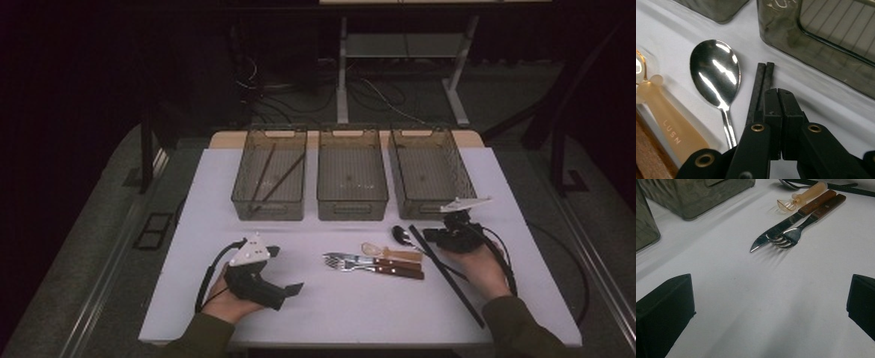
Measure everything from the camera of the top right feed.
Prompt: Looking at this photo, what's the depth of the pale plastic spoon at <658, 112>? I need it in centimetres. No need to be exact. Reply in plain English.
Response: The pale plastic spoon at <658, 112> lies at roughly 11 cm from the camera.

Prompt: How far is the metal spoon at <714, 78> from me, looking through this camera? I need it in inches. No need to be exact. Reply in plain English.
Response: From the lens, the metal spoon at <714, 78> is about 5 in away.

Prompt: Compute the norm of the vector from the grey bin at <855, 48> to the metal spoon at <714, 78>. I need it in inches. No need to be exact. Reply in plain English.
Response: From the grey bin at <855, 48> to the metal spoon at <714, 78> it is 4 in.

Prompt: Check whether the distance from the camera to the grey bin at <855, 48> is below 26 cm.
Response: yep

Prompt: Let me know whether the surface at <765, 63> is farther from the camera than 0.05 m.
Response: yep

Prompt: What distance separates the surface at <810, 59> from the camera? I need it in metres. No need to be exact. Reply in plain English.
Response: The estimated depth of the surface at <810, 59> from the camera is 0.12 m.

